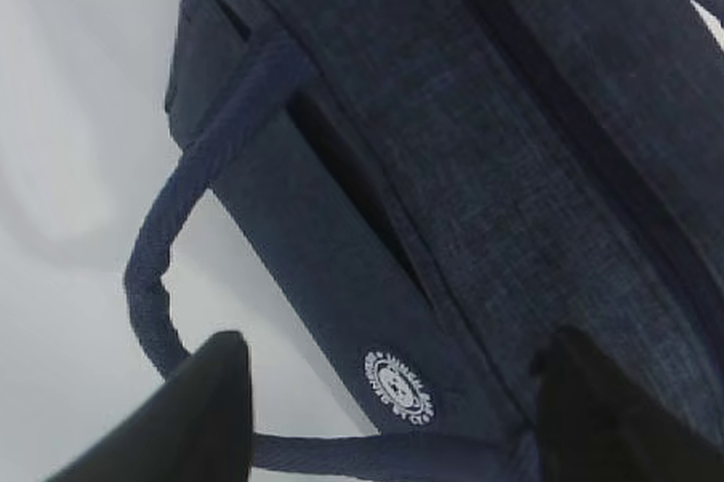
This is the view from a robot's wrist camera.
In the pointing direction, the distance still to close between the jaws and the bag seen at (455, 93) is 8.2 centimetres.
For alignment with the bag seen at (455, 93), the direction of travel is right.
